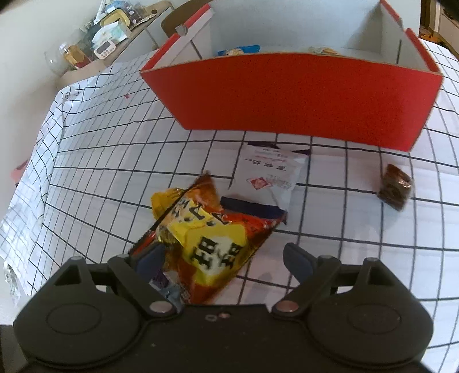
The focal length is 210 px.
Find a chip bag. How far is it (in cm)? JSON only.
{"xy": [209, 241], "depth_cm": 12.9}
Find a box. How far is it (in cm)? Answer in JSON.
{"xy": [375, 93], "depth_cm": 11.9}
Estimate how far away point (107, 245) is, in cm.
25.0
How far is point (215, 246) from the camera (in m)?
0.13
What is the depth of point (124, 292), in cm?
6.5
